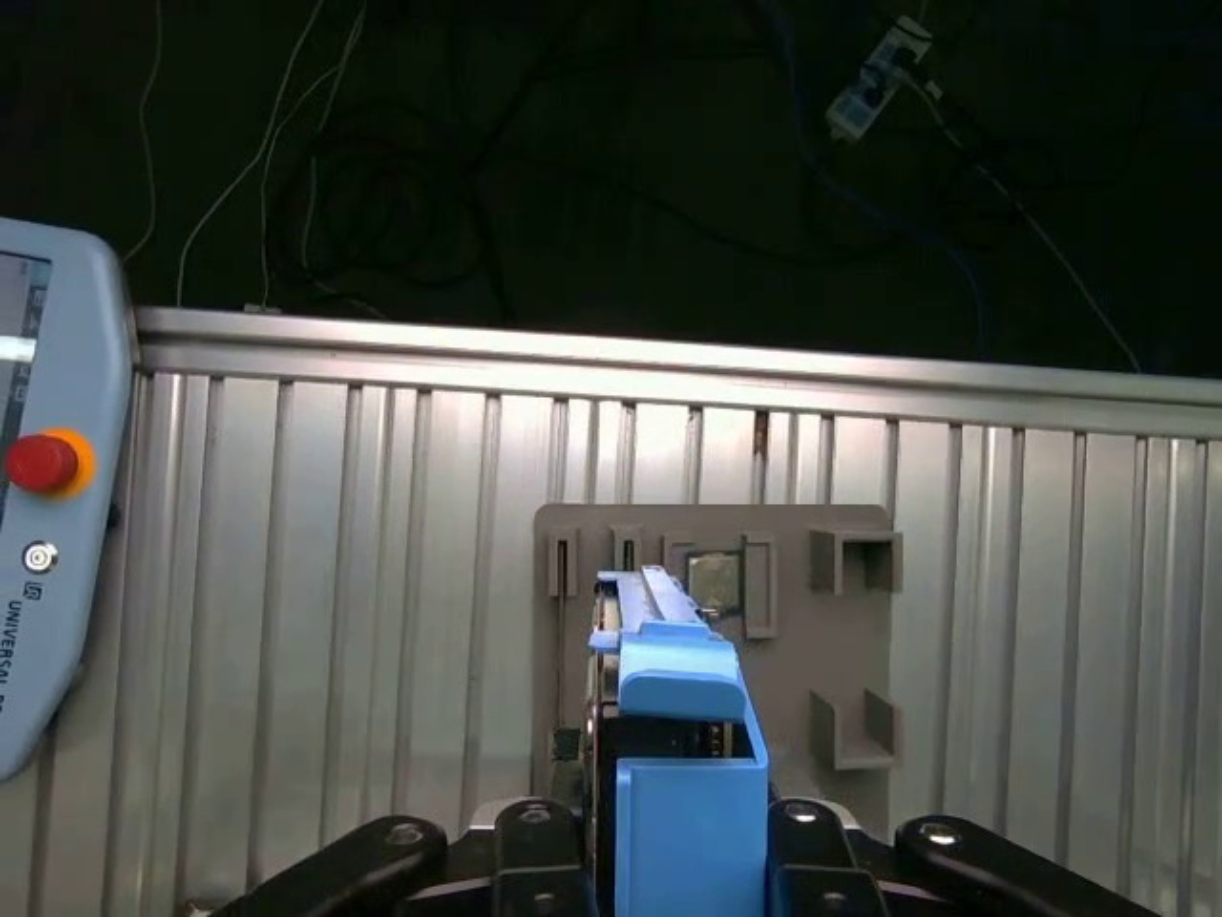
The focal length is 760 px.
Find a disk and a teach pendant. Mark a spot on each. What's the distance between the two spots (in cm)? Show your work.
Disk: at (678, 719), depth: about 11.3 cm
Teach pendant: at (48, 514), depth: about 39.2 cm
Offset across the image: about 30.5 cm
Depth offset = 39.2 - 11.3 = 27.9 cm
Straight-line distance = sqrt(offset across the image^2 + depth offset^2) = sqrt(30.5^2 + 27.9^2) = 41.3 cm
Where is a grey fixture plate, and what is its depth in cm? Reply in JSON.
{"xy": [728, 614], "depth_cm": 43.4}
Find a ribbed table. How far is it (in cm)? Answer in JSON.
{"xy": [342, 574], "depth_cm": 43.6}
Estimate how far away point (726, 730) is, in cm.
11.6
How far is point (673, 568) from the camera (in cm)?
42.7
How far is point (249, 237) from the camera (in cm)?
125.5
